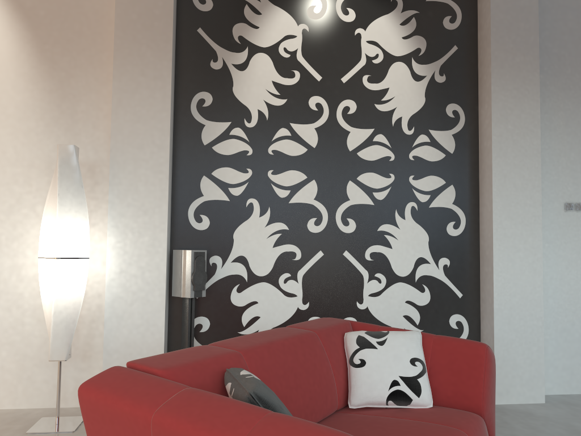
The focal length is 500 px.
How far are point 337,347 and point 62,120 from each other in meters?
2.57

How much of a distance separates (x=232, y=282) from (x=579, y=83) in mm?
3282

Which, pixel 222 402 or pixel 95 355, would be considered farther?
pixel 95 355

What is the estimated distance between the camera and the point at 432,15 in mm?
4043

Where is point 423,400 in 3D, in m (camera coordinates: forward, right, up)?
(2.36, 0.62, -0.86)

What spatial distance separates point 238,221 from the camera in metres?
3.75

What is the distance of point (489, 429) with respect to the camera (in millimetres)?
2427

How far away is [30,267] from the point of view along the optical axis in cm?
355

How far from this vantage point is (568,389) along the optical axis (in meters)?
4.01

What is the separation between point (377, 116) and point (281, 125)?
76 centimetres

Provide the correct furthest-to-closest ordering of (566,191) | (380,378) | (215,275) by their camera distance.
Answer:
(566,191) → (215,275) → (380,378)

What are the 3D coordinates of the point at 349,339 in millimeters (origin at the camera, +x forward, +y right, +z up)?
(2577, 301, -623)

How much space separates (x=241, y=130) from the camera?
149 inches

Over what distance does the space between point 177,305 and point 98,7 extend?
227cm

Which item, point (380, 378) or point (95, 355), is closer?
point (380, 378)

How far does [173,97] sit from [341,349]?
7.39ft

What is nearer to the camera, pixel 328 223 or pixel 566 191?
pixel 328 223

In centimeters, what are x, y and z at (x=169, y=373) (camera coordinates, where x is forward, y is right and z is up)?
(166, -40, -51)

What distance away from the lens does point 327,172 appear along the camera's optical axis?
3.86m

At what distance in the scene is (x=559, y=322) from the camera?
13.2 feet

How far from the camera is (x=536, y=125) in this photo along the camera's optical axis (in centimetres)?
389

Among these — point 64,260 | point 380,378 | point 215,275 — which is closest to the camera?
point 380,378

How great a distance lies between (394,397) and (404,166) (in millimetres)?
2053
